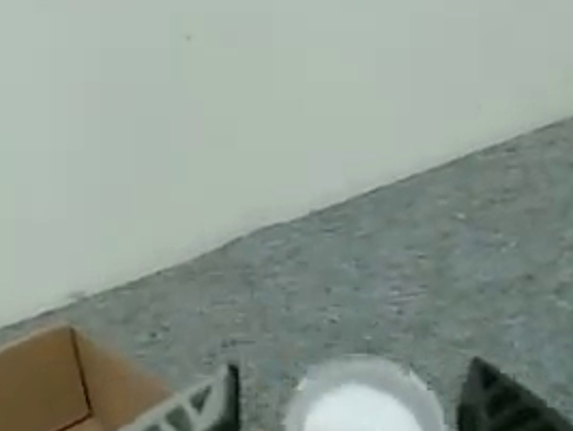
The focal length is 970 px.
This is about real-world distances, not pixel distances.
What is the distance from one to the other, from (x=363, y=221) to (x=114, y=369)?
0.221 m

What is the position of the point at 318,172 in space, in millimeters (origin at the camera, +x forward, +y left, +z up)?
(691, -23, 31)

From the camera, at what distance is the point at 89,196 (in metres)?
0.600

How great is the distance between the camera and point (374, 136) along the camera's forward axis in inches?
27.81

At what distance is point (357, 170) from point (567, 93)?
8.36 inches

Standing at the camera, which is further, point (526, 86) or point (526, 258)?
point (526, 86)

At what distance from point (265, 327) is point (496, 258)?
0.469 feet

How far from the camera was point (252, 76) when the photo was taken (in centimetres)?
63.4

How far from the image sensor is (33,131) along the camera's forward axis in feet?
1.855

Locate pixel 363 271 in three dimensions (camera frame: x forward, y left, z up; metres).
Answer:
(0.573, -0.046, -0.033)

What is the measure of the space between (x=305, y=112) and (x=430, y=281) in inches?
6.91

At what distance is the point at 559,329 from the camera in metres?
0.504

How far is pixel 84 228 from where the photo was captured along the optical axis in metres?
0.608

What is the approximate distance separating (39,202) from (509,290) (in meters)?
0.281

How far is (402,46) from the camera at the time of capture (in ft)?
2.269

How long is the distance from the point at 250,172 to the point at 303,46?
9.3cm

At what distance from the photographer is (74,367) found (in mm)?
477

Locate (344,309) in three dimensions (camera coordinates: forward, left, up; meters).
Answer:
(0.540, -0.033, -0.053)

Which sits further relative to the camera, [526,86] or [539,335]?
[526,86]

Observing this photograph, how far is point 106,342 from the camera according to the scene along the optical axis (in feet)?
1.784
